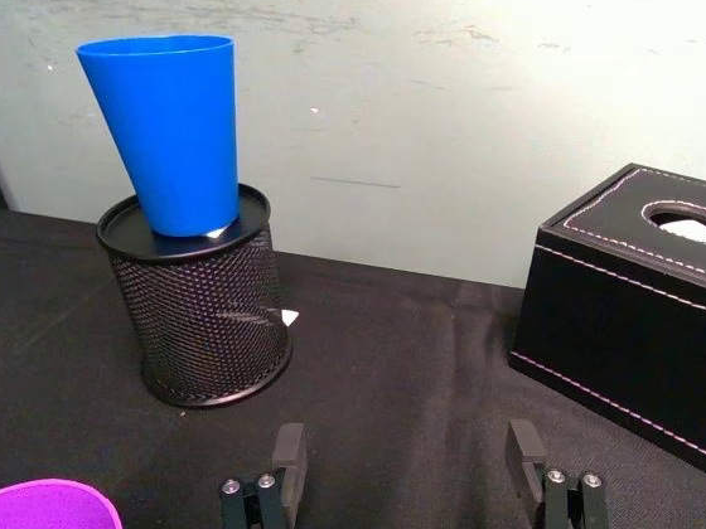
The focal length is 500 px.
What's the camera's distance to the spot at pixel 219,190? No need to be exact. 0.23 metres
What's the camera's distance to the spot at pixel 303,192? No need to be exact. 0.69 metres
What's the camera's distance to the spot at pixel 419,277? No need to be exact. 0.38 metres
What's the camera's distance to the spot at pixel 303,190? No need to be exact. 0.69 metres
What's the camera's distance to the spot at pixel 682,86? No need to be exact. 0.48 metres
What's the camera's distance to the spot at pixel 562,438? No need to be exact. 0.25 metres
